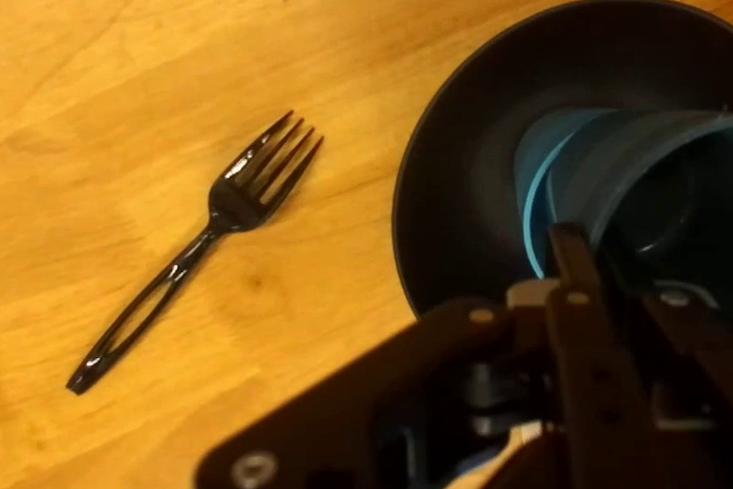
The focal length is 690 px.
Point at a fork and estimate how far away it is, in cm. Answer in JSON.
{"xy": [218, 225], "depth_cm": 31.4}
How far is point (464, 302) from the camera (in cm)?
12.3
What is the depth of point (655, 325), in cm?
12.1
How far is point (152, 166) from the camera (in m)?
0.315
